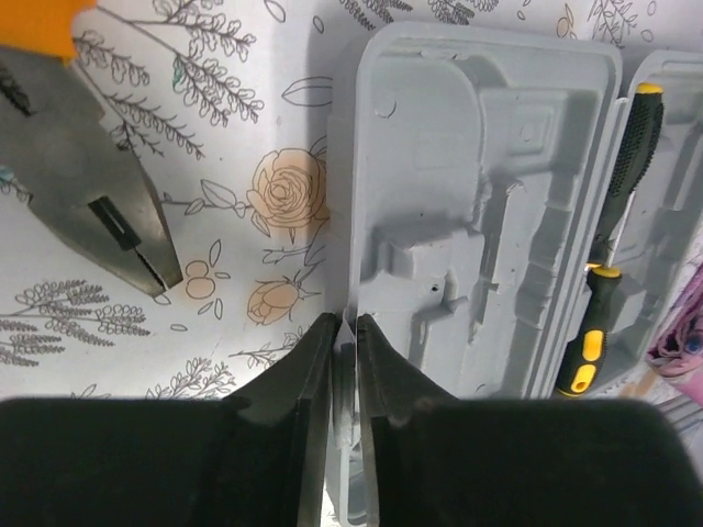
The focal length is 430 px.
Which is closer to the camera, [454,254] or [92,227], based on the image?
[92,227]

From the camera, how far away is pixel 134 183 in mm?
97

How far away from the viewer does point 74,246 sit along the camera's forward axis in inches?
3.78

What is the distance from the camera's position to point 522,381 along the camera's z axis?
0.232 metres

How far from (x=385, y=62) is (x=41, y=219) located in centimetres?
10.0

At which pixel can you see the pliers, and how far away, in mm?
(103,192), 94 mm

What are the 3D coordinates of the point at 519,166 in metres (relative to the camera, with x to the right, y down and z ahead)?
(0.069, -0.043, 0.177)

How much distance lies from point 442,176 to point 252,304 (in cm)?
8.3

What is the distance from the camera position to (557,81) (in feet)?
0.504

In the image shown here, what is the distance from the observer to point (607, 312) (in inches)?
9.45

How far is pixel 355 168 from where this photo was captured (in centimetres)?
12.0

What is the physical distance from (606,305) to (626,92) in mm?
118

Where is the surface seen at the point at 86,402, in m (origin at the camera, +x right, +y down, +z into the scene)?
(-0.021, 0.011, 0.034)

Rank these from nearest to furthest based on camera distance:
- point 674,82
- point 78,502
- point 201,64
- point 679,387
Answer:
point 78,502 → point 201,64 → point 674,82 → point 679,387

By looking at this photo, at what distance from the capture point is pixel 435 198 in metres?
0.162

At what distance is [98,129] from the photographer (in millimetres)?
89

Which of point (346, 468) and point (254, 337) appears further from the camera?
point (346, 468)

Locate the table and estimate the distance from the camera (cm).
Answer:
(275, 132), 12.6 cm

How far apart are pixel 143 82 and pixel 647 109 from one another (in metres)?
0.190
